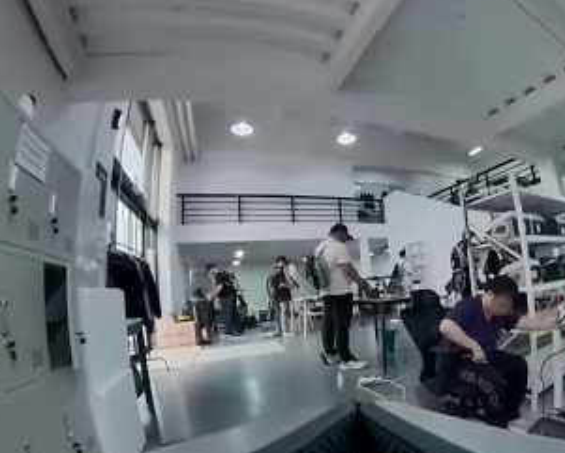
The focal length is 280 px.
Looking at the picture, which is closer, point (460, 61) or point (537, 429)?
point (537, 429)

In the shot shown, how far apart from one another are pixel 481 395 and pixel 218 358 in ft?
11.152

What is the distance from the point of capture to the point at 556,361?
53.11 inches

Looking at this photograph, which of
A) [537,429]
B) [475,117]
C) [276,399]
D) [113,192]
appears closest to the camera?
[537,429]

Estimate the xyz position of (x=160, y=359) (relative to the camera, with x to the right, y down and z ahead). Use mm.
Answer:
(-1722, 1744, 3579)

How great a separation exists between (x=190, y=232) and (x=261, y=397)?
471.9 centimetres

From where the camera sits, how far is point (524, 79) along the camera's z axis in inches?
73.80

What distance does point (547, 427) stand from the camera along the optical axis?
980 mm

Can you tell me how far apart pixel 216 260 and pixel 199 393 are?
4.196 m

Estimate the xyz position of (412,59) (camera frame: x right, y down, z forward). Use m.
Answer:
(0.945, -1.352, 1.941)

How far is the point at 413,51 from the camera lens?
6.111ft

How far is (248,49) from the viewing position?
197.0 cm

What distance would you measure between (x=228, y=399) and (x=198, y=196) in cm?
503.9

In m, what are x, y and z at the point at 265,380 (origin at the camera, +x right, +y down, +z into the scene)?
(-0.222, 1.548, 2.650)

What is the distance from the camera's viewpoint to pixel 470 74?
1.986 m

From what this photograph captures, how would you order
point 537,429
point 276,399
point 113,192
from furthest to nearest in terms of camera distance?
1. point 113,192
2. point 276,399
3. point 537,429

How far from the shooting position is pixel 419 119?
92.73 inches

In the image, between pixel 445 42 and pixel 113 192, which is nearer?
pixel 445 42

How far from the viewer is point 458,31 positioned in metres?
1.586

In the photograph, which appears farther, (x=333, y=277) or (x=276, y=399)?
(x=333, y=277)

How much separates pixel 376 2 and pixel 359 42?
29.6 centimetres

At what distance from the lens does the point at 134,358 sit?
2.253 meters

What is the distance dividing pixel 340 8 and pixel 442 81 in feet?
3.826
